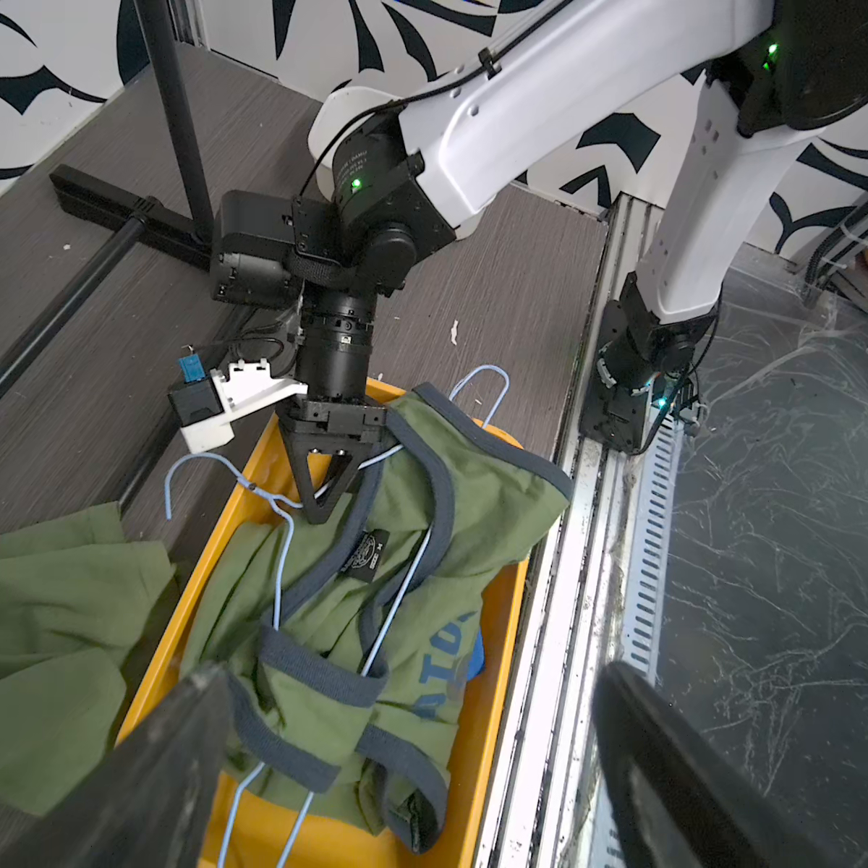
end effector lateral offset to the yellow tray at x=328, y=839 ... 56 mm to the left.
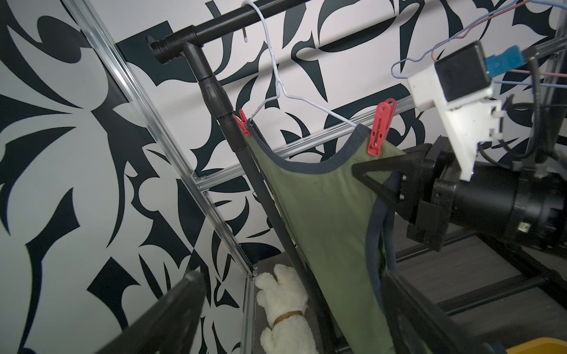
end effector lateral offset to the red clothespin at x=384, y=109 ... 98 mm to the right.
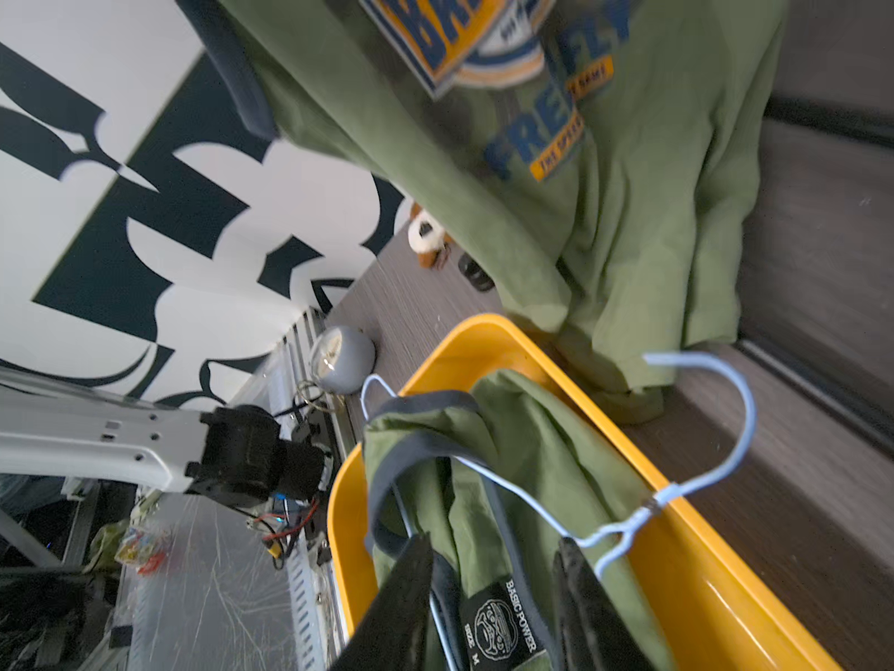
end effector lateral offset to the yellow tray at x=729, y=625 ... 133 mm to the right.
